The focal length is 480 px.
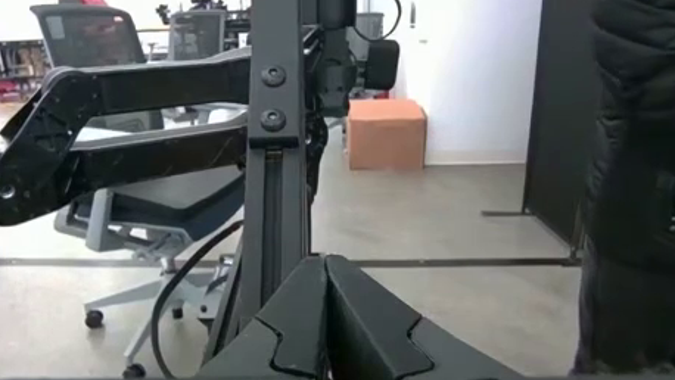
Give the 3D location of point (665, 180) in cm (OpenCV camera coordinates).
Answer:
(38.4, -1.1, 60.1)

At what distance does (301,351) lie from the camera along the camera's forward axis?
0.207 feet

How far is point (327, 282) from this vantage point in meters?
0.090

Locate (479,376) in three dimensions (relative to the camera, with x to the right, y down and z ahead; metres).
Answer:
(0.016, 0.022, 0.057)

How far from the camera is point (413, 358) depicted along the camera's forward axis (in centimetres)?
6.3

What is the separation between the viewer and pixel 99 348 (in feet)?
4.678

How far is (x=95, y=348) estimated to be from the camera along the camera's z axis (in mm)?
1425

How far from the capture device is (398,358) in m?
0.063

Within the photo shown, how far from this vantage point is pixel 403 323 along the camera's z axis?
73mm

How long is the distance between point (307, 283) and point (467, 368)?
0.034 metres

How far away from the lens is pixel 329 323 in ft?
0.293

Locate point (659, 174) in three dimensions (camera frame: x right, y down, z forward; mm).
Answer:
(378, -18, 601)

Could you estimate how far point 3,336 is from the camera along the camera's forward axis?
1466 millimetres
